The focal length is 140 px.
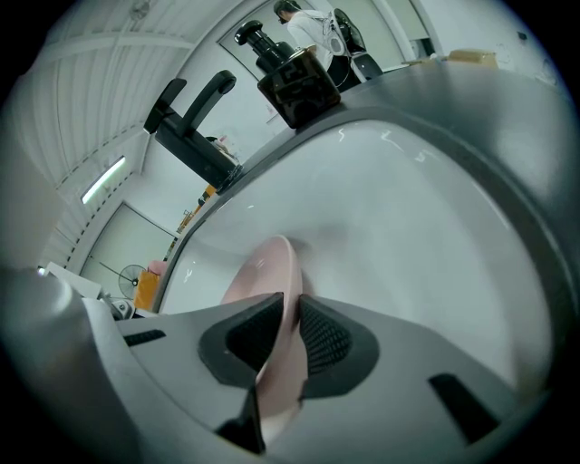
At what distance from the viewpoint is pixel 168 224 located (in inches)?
130.01

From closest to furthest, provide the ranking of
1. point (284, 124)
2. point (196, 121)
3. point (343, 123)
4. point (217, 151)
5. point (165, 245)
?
point (343, 123) → point (196, 121) → point (217, 151) → point (284, 124) → point (165, 245)

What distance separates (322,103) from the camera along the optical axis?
0.355 feet

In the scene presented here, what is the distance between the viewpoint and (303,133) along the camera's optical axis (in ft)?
0.383

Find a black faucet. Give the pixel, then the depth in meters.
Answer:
(192, 122), 0.134 meters

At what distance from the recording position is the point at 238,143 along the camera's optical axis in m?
2.383

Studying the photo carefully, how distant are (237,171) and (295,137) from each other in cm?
11.9

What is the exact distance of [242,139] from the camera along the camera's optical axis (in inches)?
91.17

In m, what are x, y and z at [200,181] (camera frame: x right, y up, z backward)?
(-2.351, 1.250, -3.088)

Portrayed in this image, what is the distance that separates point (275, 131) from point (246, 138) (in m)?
0.828

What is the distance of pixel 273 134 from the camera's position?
2.257 m

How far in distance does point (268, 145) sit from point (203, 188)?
13.082 ft

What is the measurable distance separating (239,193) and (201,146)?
97 mm

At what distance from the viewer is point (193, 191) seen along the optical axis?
3341 millimetres

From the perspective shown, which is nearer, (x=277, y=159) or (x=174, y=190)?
(x=277, y=159)

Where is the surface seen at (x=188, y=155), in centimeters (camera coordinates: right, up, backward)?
(-15.4, 11.1, -16.2)

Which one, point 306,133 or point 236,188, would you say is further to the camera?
point 236,188

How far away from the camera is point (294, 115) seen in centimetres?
12.1
